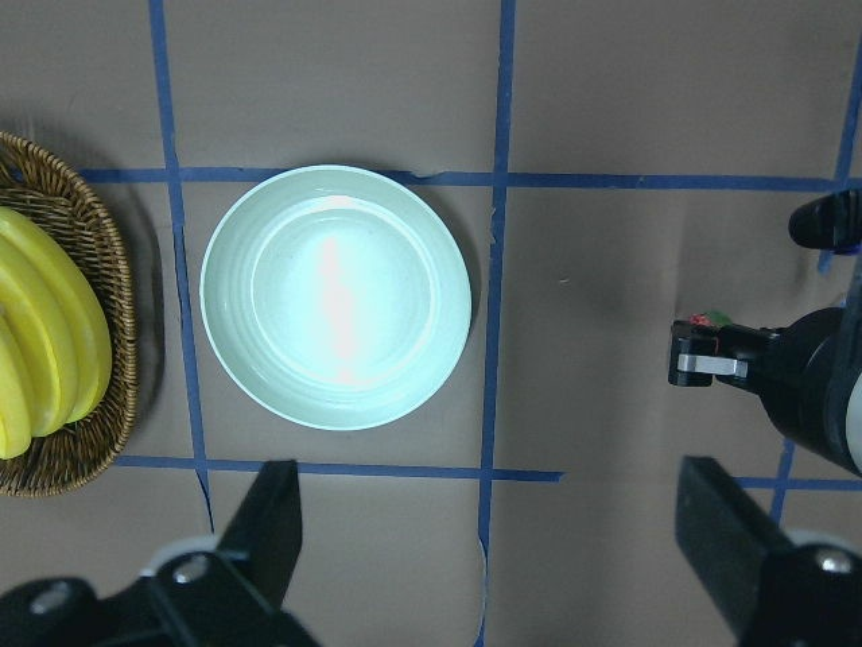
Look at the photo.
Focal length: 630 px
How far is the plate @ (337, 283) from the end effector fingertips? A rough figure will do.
~331 millimetres

